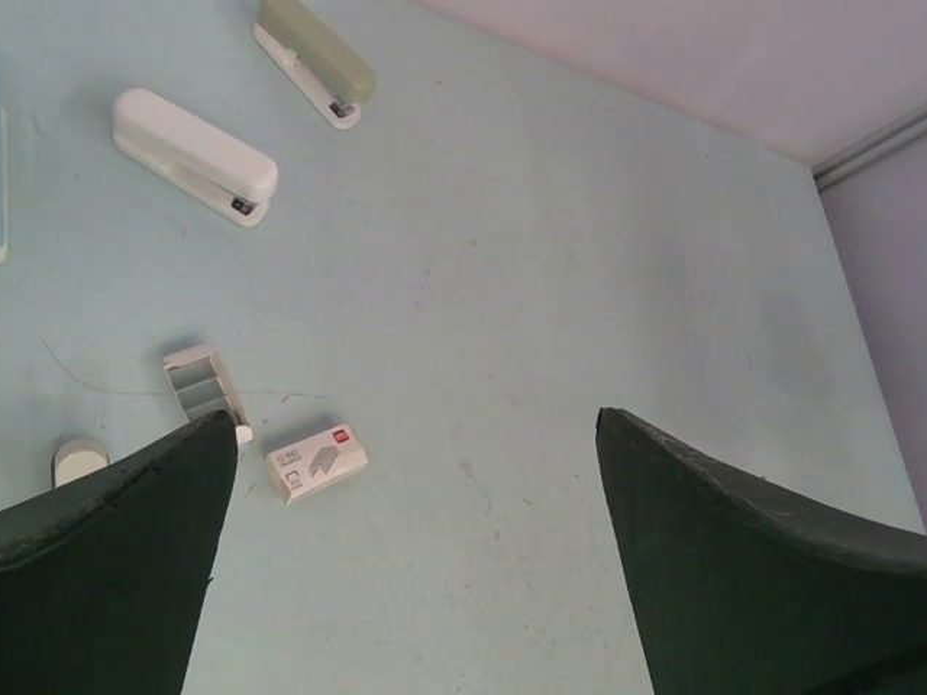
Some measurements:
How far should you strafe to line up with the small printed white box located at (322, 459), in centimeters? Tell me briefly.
5.8 cm to the left or so.
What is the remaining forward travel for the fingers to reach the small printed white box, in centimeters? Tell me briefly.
Estimated 10.6 cm.
